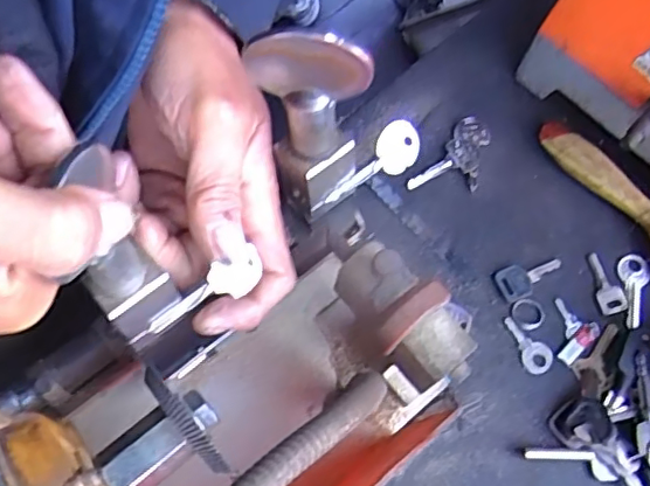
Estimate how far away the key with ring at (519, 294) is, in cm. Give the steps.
Edge pixels: (533, 267), (533, 329)
Real span ≈ 4.0 cm
Span in pixels = 329 - 267 = 62 px
Focal length ≈ 660 px
Depth = focal length · real span / span in pixels = 660 · 4.0 / 62 = 42.6 cm
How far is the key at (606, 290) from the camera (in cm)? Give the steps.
Edge pixels: (594, 252), (614, 314)
Real span ≈ 4.2 cm
Span in pixels = √((614 - 594)² + (314 - 252)²) = 65 px
Depth = focal length · real span / span in pixels = 660 · 4.2 / 65 = 42.6 cm
